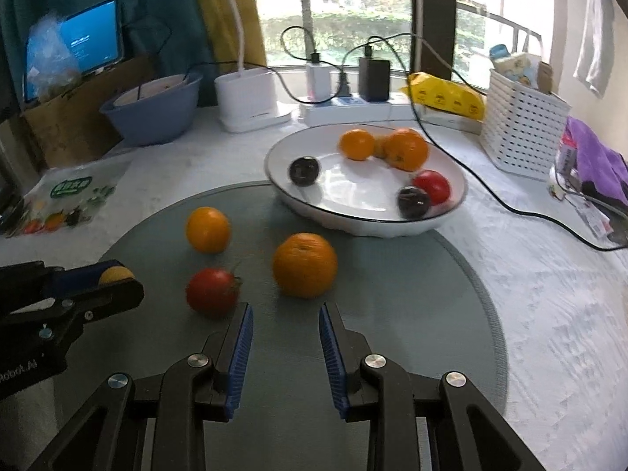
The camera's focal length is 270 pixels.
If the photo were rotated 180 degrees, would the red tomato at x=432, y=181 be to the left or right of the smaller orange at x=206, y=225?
left
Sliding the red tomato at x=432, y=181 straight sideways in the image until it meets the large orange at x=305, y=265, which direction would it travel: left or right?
left
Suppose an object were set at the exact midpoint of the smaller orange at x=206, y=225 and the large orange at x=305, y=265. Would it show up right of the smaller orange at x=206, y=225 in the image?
yes
